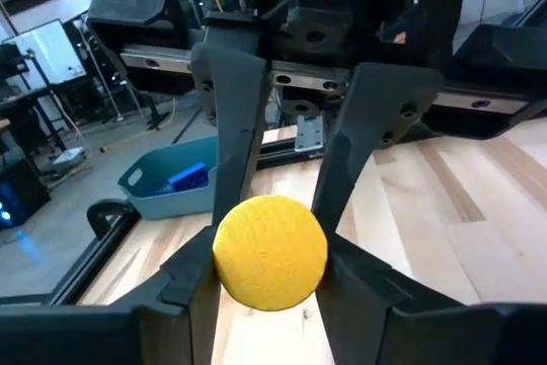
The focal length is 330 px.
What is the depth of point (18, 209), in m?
3.216
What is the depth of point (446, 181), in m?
0.421
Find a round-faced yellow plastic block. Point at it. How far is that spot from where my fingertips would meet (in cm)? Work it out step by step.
Where the fingertips would meet: pixel (268, 243), depth ≈ 11.0 cm
Round-faced yellow plastic block: pixel (269, 246), depth ≈ 8.4 cm
Ahead = object depth - fingertip depth = 8.4 - 11.0 = -2.6 cm
Right of the fingertips ≈ -0.2 cm
Down from the fingertips ≈ -0.3 cm
Distance = sqrt(ahead^2 + right^2 + down^2) = sqrt((-2.6)^2 + (-0.2)^2 + (-0.3)^2) = 2.6 cm
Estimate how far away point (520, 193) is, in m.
0.364
